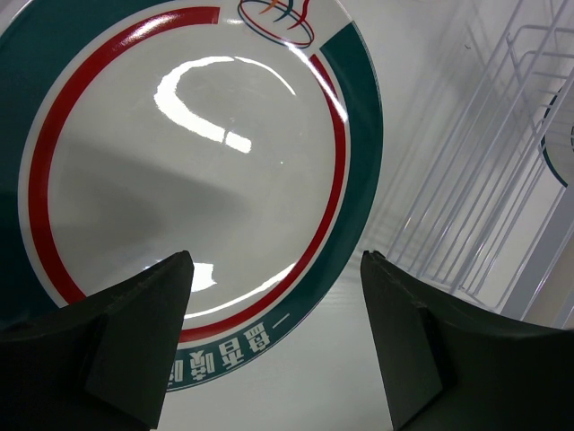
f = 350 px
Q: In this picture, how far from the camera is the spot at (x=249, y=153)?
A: about 176 mm
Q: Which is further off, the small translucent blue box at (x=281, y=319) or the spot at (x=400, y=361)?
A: I can't find the small translucent blue box in this picture.
